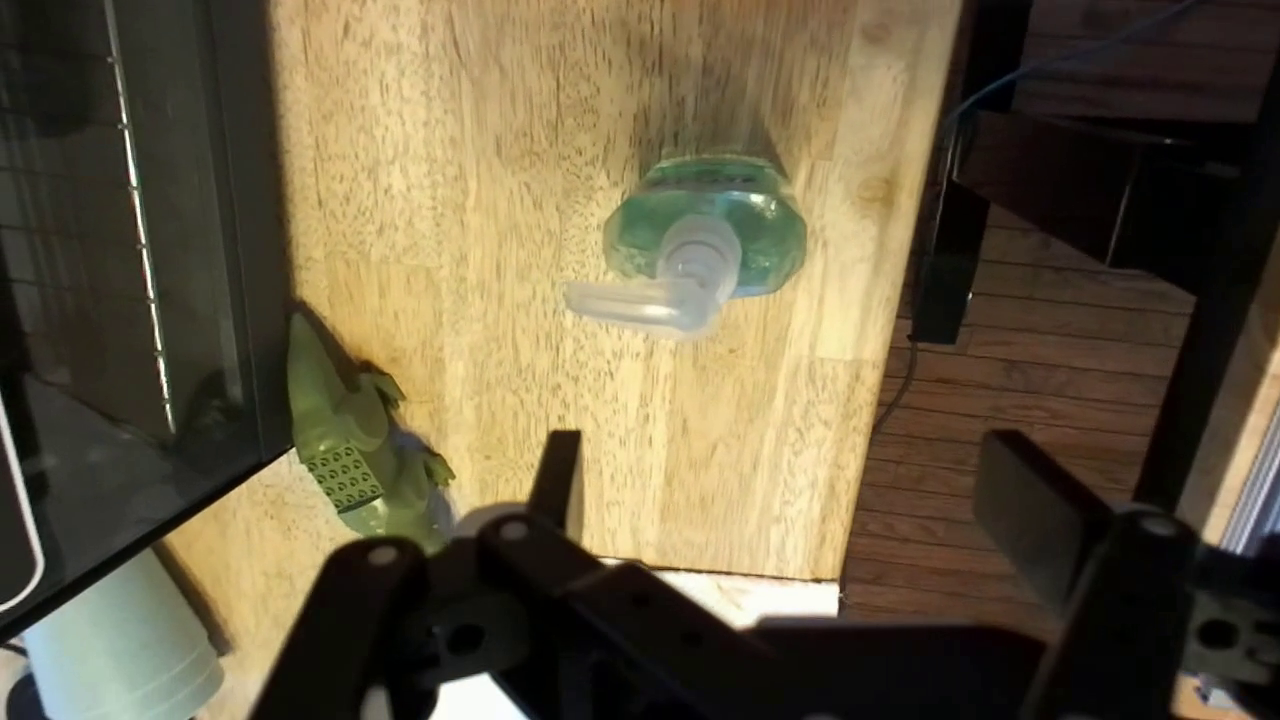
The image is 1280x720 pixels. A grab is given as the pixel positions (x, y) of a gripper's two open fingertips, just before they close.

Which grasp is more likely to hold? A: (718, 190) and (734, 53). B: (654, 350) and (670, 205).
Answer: B

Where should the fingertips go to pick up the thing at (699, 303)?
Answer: [[650, 341], [654, 219]]

